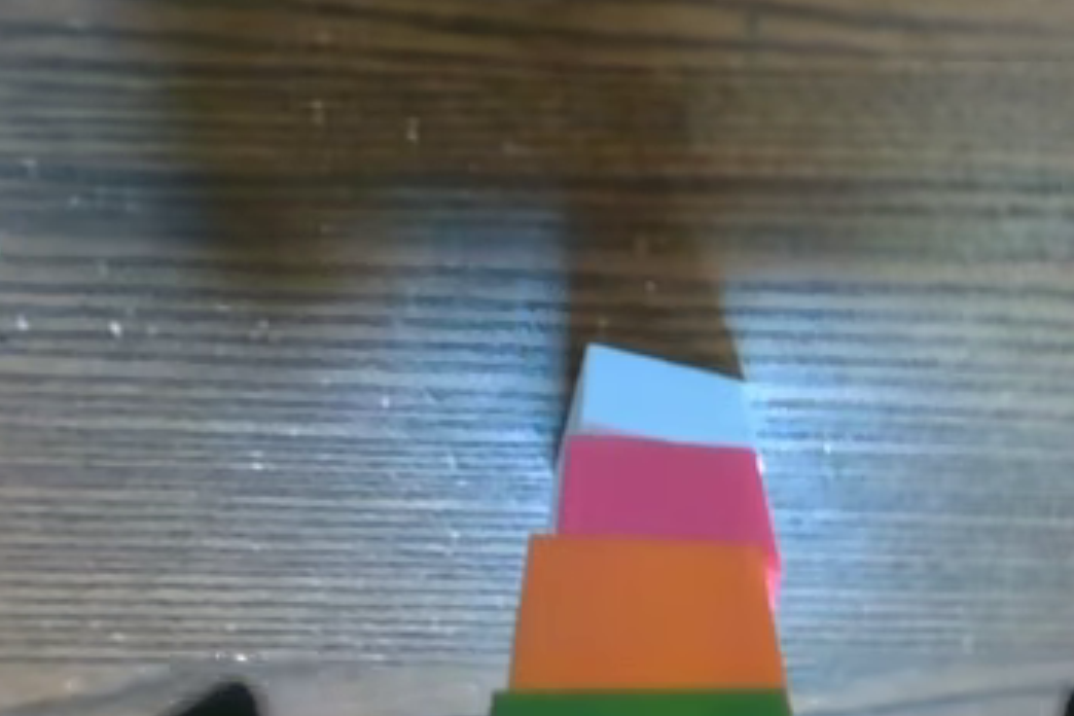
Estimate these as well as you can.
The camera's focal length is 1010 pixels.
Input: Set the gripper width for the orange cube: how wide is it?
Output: I'd estimate 0.024m.
